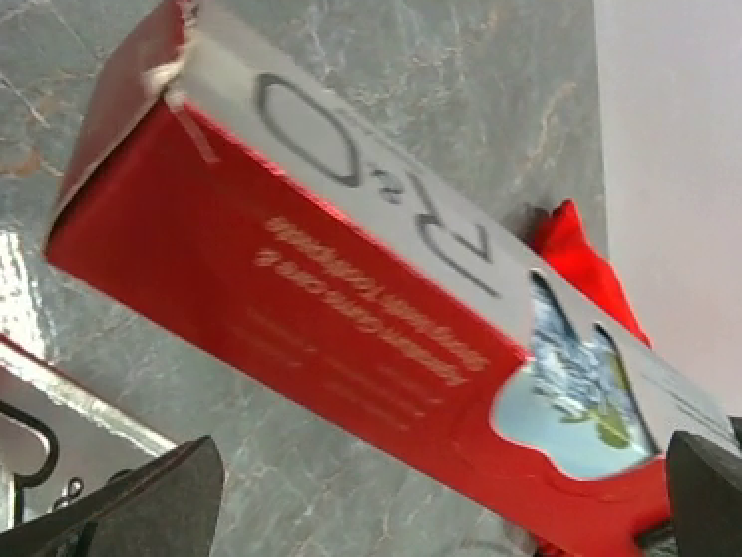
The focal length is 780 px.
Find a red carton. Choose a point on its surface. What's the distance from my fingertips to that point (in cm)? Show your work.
Where the fingertips would meet: at (441, 454), depth ≈ 14.9 cm
Red carton: at (236, 204), depth ≈ 12.0 cm
Forward = object depth - fingertip depth = 12.0 - 14.9 = -2.9 cm
Right of the fingertips ≈ -3.1 cm
Down from the fingertips ≈ -4.2 cm
Straight-line distance = sqrt(forward^2 + right^2 + down^2) = sqrt((-2.9)^2 + (-3.1)^2 + (-4.2)^2) = 6.0 cm
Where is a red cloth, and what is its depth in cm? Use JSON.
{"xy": [561, 242], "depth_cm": 54.1}
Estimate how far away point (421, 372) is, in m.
0.151
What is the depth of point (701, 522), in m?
0.128
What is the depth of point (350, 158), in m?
0.139
